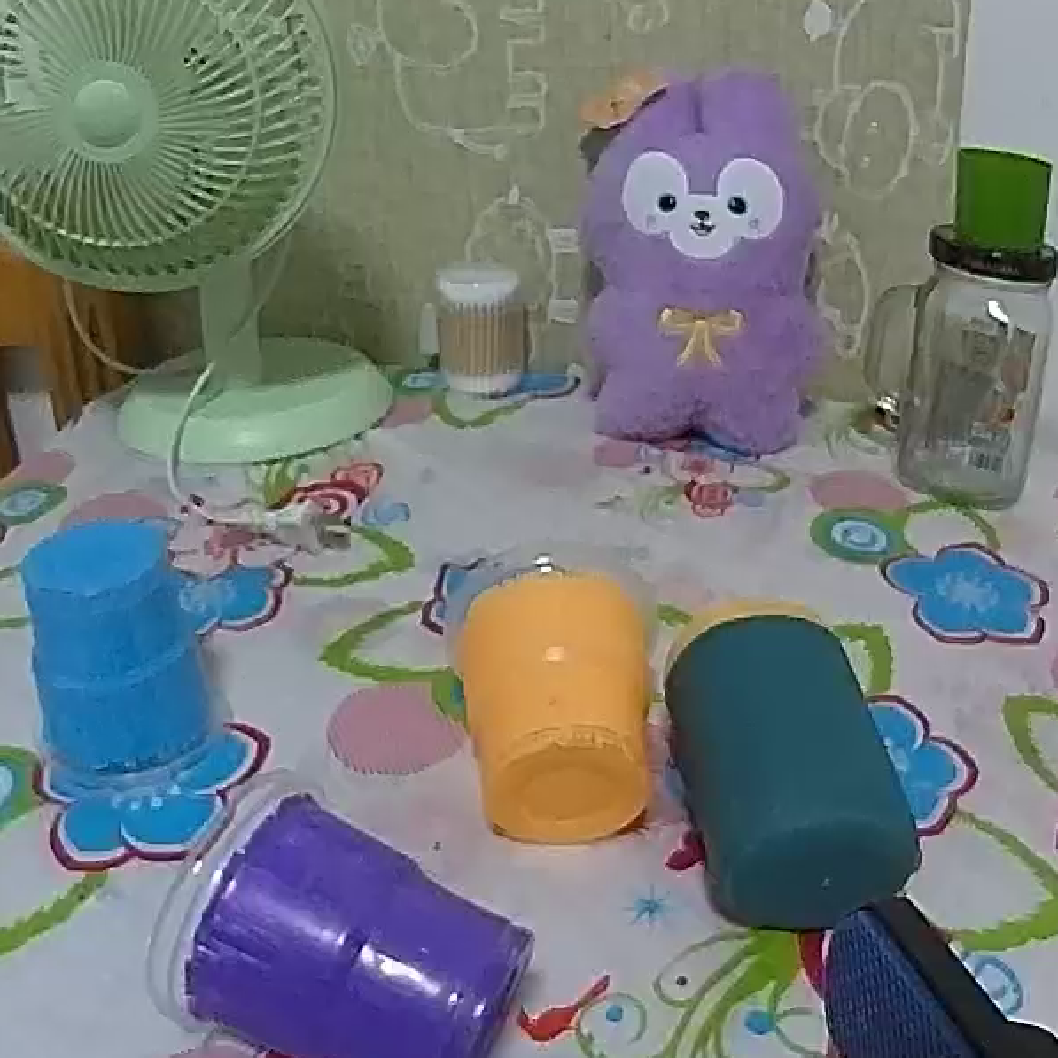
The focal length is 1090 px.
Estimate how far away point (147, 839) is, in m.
0.368
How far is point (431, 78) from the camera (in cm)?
64.8
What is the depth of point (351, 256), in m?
0.727
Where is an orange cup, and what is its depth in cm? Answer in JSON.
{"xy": [552, 649], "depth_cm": 34.8}
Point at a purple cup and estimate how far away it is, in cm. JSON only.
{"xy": [305, 936], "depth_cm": 25.3}
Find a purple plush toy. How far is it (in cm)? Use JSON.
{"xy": [699, 201], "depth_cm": 56.5}
